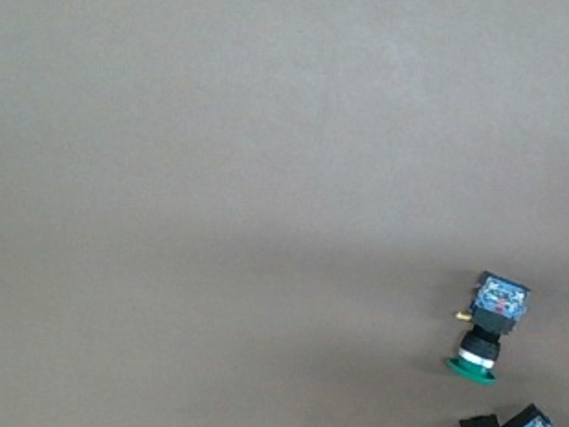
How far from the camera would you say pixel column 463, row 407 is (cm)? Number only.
53.7
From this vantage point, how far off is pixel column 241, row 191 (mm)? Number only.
552
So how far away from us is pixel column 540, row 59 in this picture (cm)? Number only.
50.4
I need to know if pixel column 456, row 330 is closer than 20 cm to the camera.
no
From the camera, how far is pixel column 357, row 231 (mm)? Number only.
539
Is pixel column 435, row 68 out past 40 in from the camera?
no
